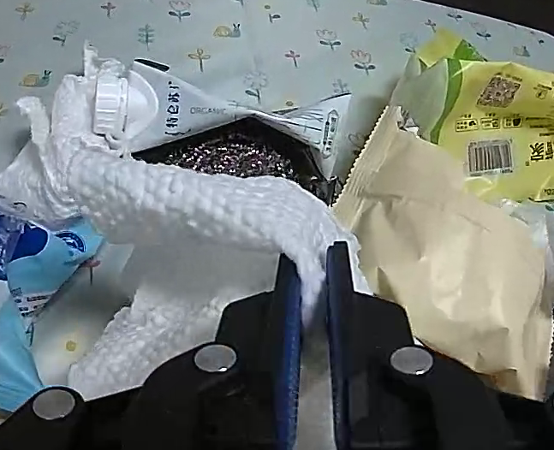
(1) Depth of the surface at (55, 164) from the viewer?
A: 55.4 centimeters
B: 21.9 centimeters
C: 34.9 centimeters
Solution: B
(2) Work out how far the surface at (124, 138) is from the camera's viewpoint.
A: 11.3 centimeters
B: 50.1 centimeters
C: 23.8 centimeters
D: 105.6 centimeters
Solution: C
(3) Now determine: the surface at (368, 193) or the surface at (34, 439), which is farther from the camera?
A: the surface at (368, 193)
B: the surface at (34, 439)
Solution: A
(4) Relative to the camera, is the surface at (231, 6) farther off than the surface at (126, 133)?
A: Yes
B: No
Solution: A
